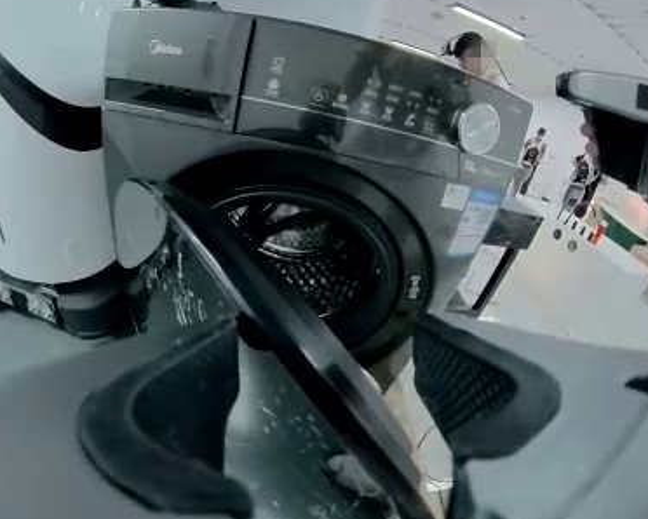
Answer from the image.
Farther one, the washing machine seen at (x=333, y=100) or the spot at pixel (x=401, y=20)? I'd go with the spot at pixel (x=401, y=20).
